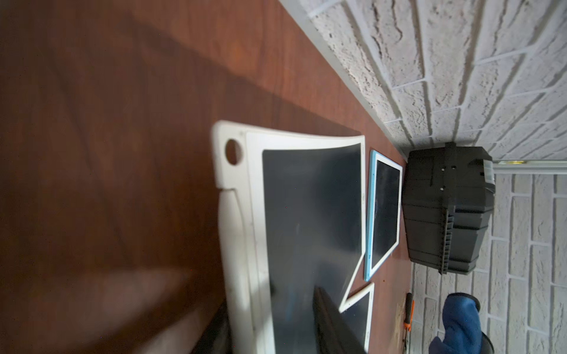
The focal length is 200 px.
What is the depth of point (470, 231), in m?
0.503
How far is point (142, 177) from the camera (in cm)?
7.6
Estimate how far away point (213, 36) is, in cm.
9.5
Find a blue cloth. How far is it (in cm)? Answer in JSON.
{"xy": [461, 321], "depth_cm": 47.8}
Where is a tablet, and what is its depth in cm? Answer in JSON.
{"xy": [384, 176], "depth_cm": 35.5}
